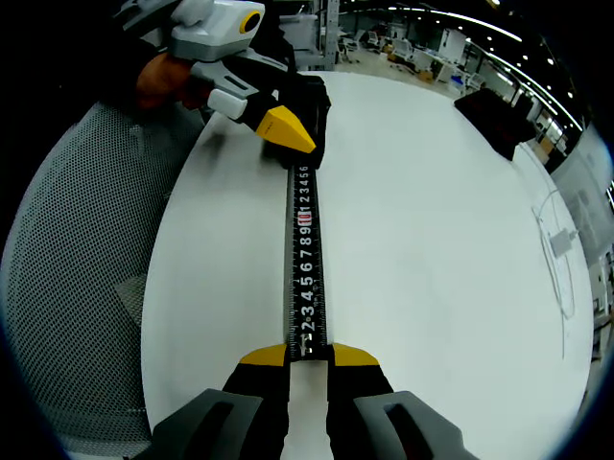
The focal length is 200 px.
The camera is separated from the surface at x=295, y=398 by 4 in.
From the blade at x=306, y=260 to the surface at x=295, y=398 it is 4 in.
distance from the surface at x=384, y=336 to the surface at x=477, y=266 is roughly 5 in
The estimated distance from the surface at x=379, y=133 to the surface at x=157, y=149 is 11 in.
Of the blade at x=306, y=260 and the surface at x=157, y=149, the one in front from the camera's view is the blade at x=306, y=260.
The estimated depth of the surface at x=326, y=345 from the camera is 4 in.
